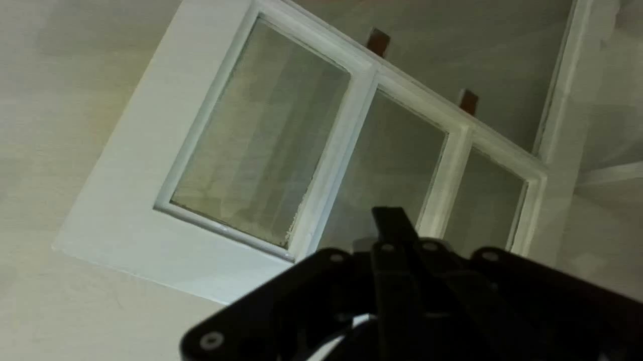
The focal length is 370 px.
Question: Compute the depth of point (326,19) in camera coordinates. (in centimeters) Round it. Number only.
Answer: 48

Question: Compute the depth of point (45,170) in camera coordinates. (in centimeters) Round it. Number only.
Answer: 38

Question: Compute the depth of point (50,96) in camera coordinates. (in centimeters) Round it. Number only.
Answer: 39

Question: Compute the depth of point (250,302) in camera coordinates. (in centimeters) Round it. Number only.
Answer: 10

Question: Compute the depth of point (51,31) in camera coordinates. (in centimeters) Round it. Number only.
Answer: 40

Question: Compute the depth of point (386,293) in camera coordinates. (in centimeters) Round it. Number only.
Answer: 10

